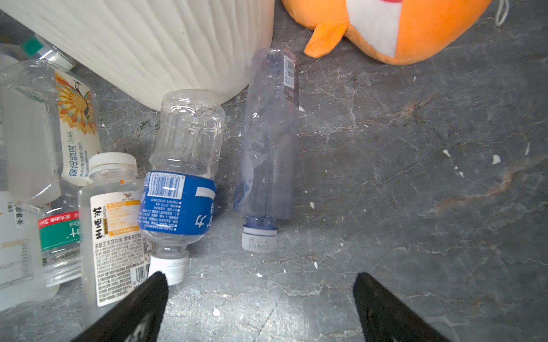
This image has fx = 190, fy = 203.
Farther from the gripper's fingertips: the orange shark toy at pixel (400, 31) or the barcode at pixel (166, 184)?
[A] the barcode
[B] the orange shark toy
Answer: B
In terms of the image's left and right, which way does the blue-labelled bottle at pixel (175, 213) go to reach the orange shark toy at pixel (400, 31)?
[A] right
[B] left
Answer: A
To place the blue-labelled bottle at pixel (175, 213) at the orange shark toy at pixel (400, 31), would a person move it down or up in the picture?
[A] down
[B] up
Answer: B
